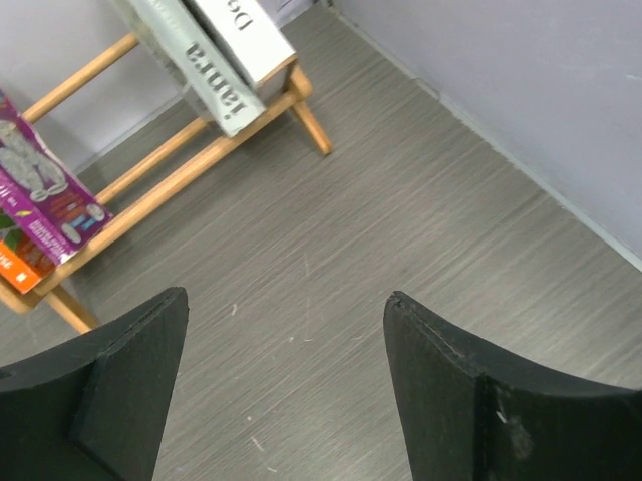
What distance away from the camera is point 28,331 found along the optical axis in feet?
1.66

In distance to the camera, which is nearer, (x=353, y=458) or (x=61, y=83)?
(x=353, y=458)

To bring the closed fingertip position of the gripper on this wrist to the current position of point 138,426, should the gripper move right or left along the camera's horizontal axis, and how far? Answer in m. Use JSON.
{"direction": "left", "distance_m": 0.031}

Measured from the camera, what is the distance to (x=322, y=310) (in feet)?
1.47

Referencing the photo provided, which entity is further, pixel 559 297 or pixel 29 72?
pixel 29 72

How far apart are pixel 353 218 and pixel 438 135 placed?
0.14m

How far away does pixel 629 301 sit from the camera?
1.313 ft

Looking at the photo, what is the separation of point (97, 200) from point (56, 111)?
0.445 feet

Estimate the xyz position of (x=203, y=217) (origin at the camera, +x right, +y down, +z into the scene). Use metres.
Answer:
(-0.143, -0.027, 0.519)

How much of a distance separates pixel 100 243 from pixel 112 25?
0.27 metres

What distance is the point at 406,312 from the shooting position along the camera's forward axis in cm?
12.4

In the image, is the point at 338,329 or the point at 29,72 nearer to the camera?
the point at 338,329

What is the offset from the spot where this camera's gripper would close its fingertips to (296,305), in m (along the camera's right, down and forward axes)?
(-0.013, 0.048, 0.307)

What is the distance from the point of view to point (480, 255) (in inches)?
17.33

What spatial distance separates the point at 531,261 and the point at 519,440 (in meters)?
0.40

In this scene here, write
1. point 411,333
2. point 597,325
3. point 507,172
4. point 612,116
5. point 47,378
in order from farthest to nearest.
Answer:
point 507,172
point 597,325
point 612,116
point 411,333
point 47,378

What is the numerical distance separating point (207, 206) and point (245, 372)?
0.20 meters

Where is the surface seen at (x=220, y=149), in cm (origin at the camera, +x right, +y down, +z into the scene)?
(-10.3, -9.3, 43.9)

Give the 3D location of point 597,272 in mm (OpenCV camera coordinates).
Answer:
(254, 29, 415)

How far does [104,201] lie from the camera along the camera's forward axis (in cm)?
52.3

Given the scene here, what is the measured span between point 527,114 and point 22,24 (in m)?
0.53

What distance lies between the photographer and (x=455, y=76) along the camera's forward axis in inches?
19.48

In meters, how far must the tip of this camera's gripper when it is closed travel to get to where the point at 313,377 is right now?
0.30

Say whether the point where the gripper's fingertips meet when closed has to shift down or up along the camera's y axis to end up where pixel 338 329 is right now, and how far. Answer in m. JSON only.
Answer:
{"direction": "down", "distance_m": 0.069}

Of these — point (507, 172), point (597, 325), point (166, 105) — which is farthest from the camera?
point (166, 105)

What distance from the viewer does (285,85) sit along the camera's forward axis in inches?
16.34

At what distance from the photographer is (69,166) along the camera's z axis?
58.1 cm
